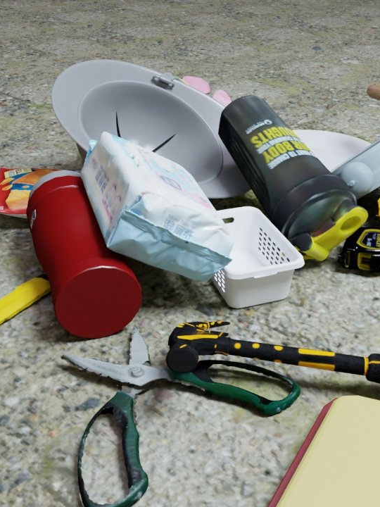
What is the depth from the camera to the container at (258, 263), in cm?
66.0
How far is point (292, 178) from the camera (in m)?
0.684
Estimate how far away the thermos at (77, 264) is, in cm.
64.0
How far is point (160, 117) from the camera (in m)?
0.758
